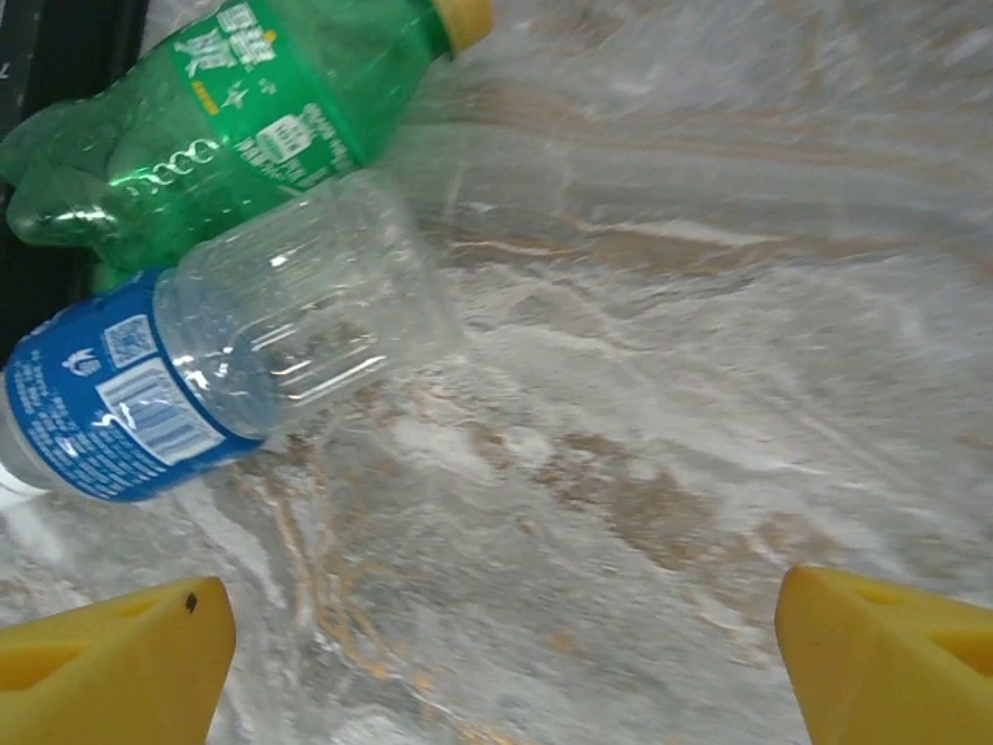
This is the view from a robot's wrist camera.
To slide the blue label at 128,391 to the nearest side edge of the photo, which way should it move, left or right?
left
If a printer prints this photo starting from its top edge, which of the blue label at 128,391 or the green bottle at 233,124 gets printed first?
the green bottle
With the gripper at the image centre, which of its sides is more likely to bump the blue label at 128,391, left or right?
left
Which half of the picture would contain the green bottle at 233,124, right or left, after a flip that keeps the left and right edges where they are?
left
